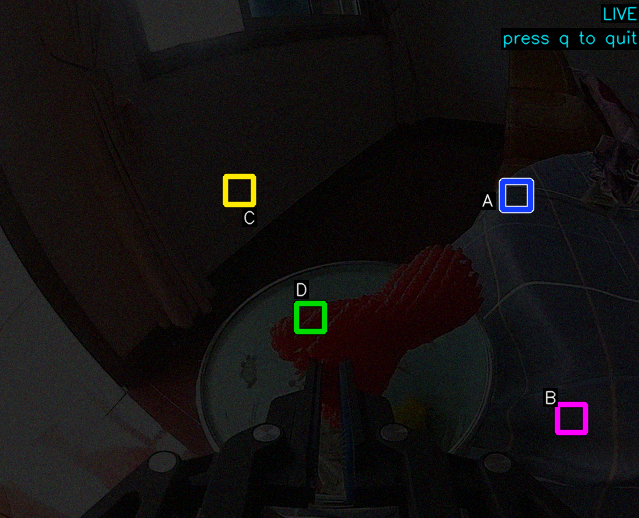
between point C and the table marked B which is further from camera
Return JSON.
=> {"estimate": "point C"}
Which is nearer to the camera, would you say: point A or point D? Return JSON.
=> {"estimate": "point D"}
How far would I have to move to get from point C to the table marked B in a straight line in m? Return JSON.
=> {"estimate_m": 1.301}
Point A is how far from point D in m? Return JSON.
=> {"estimate_m": 0.335}
